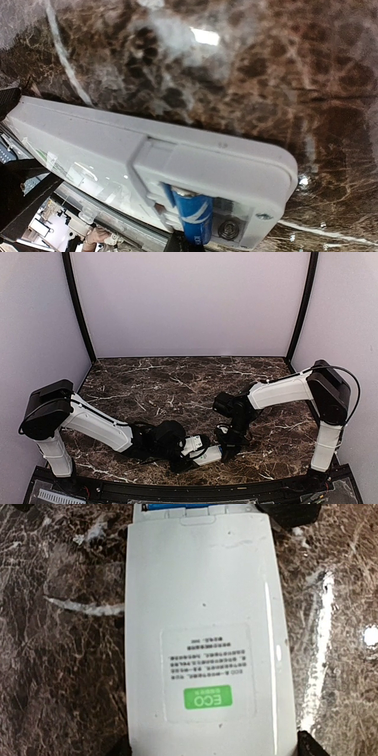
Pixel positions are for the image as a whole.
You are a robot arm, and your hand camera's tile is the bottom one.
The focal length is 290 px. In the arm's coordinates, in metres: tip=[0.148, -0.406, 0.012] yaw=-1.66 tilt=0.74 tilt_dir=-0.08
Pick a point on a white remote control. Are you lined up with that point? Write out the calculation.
White remote control: pixel (204, 645)
Where the gripper would land, going straight down: (216, 748)
Gap right in the picture ≈ -0.003 m
Gap up in the picture ≈ 0.036 m
Picture right, in the arm's axes = (cos(yaw), sin(yaw)) = (cos(-1.66), sin(-1.66)) = (-0.089, -0.996)
Picture up, in the arm's axes = (-sin(yaw), cos(yaw)) = (0.996, -0.089)
Move = gap right * picture right + gap up * picture up = -0.003 * (-0.089, -0.996) + 0.036 * (0.996, -0.089) = (0.036, 0.000) m
Target = tip + move = (0.148, -0.406) + (0.036, 0.000) = (0.184, -0.406) m
Length of the move = sqrt(0.036^2 + 0.000^2) = 0.036 m
Lined up (within 0.02 m)? 0.036 >= 0.02, so no
